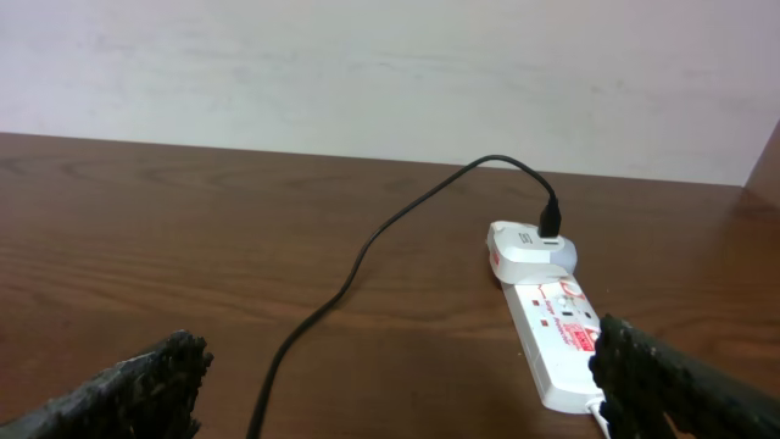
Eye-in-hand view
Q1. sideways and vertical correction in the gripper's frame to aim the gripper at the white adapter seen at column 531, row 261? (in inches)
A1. 4.7 in to the right; 3.9 in down

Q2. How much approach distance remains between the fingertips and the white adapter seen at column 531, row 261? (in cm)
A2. 21.3 cm

